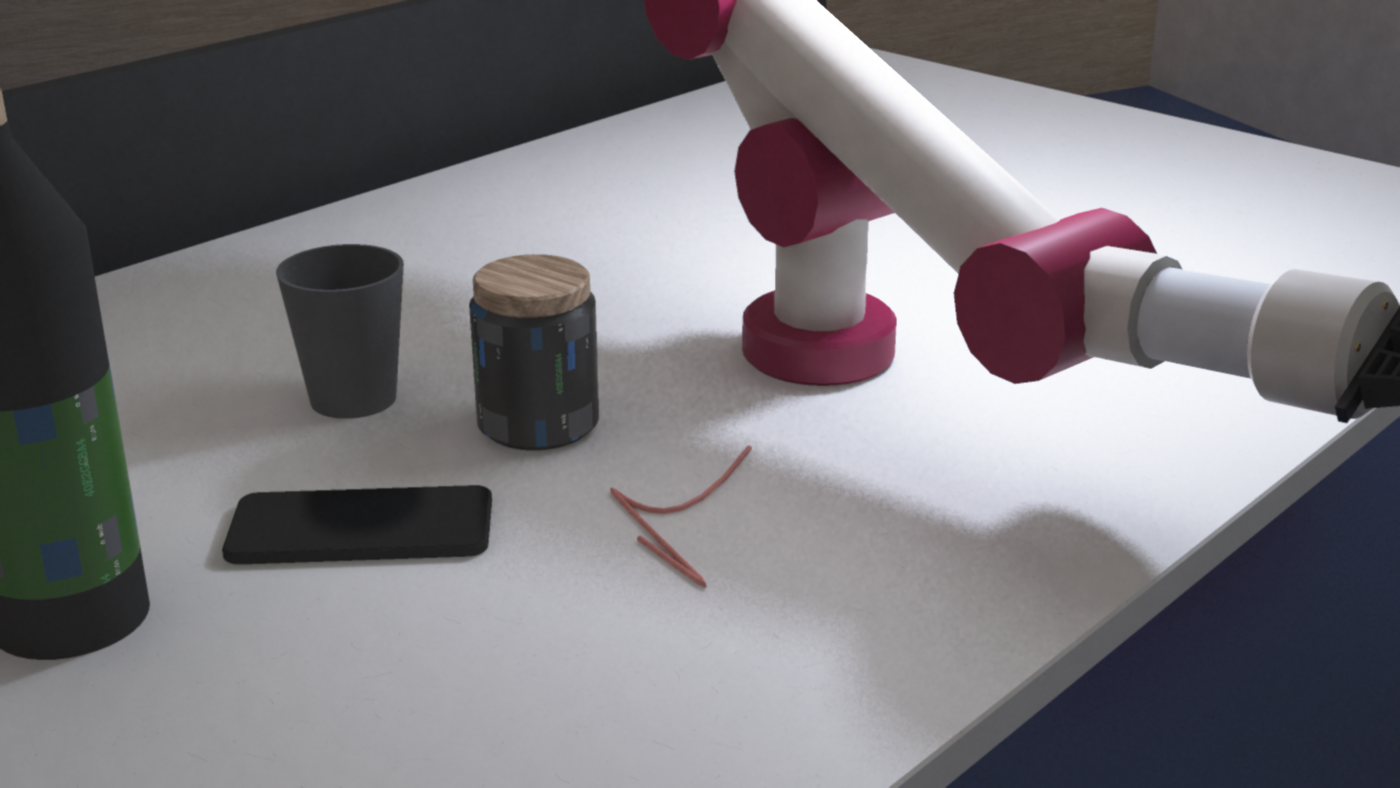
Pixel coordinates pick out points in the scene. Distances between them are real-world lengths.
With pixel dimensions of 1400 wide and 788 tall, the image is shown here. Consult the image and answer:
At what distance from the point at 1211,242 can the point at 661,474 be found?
0.637 m

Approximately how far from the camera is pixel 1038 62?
488.8 centimetres

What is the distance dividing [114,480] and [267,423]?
270 millimetres

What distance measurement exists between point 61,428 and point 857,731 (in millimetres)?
446

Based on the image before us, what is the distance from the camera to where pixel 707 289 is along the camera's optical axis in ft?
4.683

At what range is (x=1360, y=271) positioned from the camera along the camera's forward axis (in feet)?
4.796

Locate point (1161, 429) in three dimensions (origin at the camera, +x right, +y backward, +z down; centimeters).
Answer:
(32.3, -120.3, 2.5)

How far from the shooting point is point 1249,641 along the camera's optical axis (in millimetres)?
2526

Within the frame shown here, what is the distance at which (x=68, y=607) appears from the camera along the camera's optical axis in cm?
94.4

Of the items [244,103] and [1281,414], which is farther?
[244,103]

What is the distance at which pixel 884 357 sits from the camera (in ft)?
4.186

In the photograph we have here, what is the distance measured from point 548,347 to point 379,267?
0.174m

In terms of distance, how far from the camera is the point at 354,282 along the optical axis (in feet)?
4.083

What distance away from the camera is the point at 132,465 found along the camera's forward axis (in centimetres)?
115.6

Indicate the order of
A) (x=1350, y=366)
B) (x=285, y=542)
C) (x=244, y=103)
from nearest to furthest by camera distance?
1. (x=1350, y=366)
2. (x=285, y=542)
3. (x=244, y=103)

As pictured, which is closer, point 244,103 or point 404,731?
point 404,731

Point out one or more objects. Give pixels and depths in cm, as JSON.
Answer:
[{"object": "cup", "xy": [345, 325], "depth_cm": 117.6}]

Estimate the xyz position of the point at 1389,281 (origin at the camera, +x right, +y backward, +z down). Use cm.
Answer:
(57.8, -144.2, -9.4)
